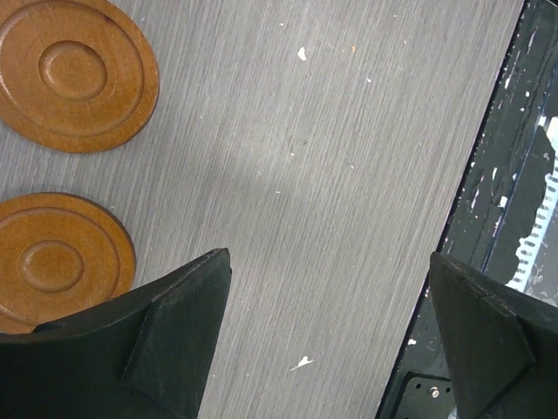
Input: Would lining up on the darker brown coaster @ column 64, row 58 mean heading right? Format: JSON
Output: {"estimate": false}
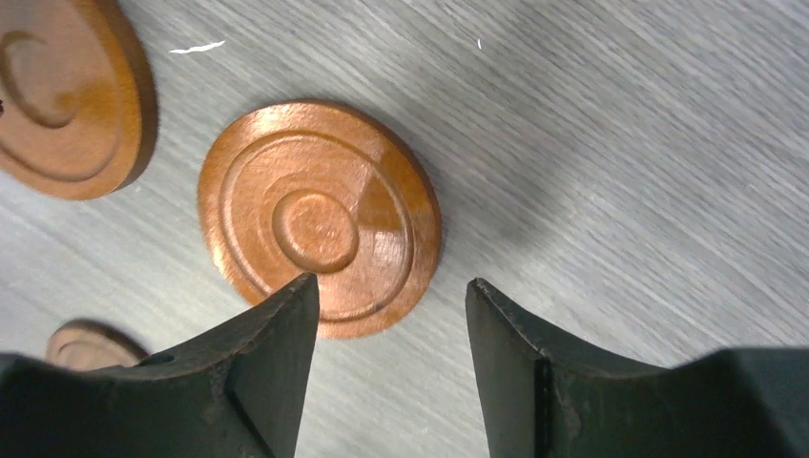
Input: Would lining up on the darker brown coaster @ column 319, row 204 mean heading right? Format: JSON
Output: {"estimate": false}
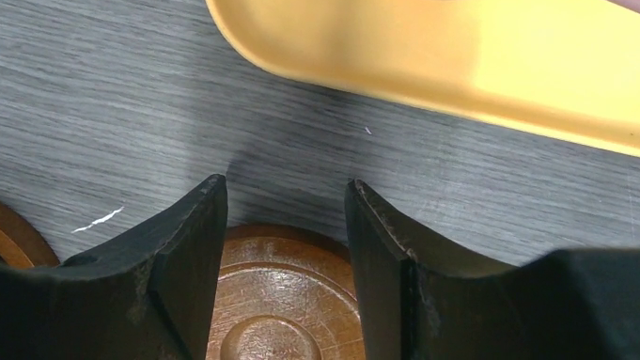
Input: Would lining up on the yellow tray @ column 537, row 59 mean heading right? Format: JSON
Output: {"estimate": true}
